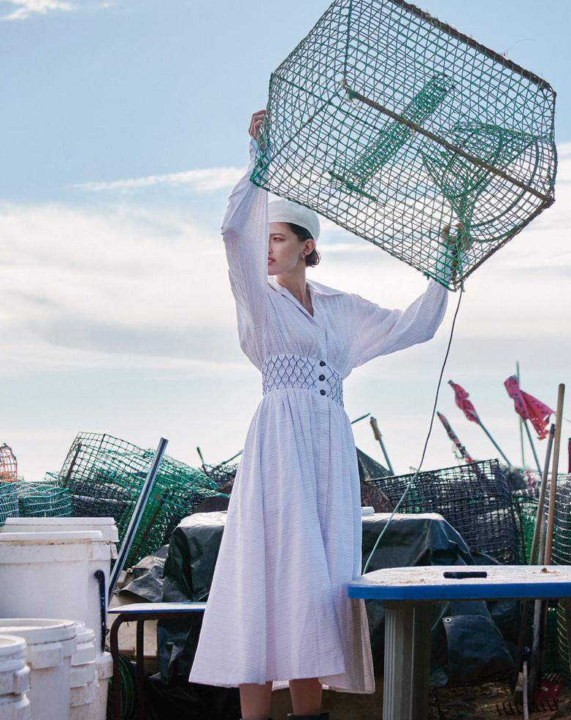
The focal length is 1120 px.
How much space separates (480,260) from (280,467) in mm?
1041

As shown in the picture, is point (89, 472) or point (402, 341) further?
point (89, 472)

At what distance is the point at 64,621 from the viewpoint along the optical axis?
415 cm

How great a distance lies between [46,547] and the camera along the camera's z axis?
15.0 feet

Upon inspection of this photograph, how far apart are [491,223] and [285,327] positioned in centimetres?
84

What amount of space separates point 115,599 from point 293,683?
254 centimetres

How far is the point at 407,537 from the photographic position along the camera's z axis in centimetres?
598

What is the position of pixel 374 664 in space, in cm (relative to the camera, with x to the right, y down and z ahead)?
(47, 158, 585)

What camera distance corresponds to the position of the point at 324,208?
3.94 metres

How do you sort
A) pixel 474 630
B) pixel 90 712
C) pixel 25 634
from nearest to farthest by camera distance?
pixel 25 634 < pixel 90 712 < pixel 474 630

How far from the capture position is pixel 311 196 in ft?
12.9

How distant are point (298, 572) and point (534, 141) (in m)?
1.69

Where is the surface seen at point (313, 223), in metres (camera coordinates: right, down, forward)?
(0.11, -0.54, 4.36)

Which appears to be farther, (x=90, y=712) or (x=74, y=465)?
(x=74, y=465)

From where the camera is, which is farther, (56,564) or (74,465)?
(74,465)

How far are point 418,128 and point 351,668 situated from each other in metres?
1.87

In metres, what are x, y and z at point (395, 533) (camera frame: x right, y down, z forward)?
(0.59, 0.93, 6.01)

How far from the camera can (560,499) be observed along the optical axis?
709cm

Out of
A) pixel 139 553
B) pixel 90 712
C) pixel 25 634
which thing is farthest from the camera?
pixel 139 553

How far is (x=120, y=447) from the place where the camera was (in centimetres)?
821

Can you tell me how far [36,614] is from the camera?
4.55m

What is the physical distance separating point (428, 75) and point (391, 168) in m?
0.36

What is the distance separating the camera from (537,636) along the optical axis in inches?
244
